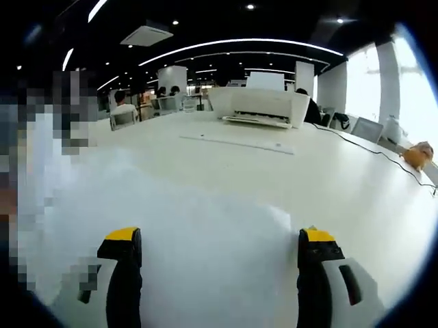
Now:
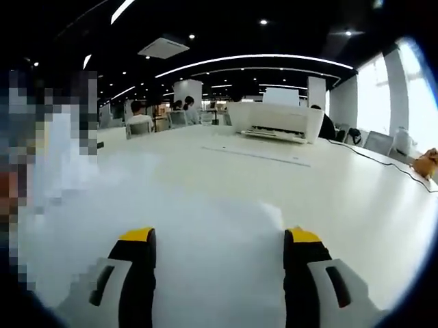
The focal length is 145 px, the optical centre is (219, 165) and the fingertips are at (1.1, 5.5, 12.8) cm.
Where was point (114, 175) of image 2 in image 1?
[99, 171]
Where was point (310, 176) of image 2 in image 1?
[296, 164]
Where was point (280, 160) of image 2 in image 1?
[264, 148]
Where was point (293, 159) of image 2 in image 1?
[276, 146]
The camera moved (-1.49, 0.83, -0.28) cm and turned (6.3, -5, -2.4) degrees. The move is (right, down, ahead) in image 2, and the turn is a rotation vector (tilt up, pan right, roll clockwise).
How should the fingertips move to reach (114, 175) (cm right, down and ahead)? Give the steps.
Match in image 1: (99, 171)
Lens distortion: too large to triangulate
Depth ≈ 22.7 cm
Right of the camera ≈ -20.4 cm
Down from the camera ≈ 1.8 cm
From the fingertips = (right, down, depth) − fingertips = (-20.4, 1.8, 22.7) − (1.1, 5.5, 12.8) = (-21.5, -3.7, 9.9) cm
Would closing now pinch that exact spot? no
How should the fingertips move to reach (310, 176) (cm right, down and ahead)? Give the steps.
Match in image 1: (296, 164)
Lens distortion: too large to triangulate
Depth ≈ 22.9 cm
Right of the camera ≈ 16.8 cm
Down from the camera ≈ 2.0 cm
From the fingertips = (right, down, depth) − fingertips = (16.8, 2.0, 22.9) − (1.1, 5.5, 12.8) = (15.7, -3.5, 10.1) cm
Would closing now pinch that exact spot? no
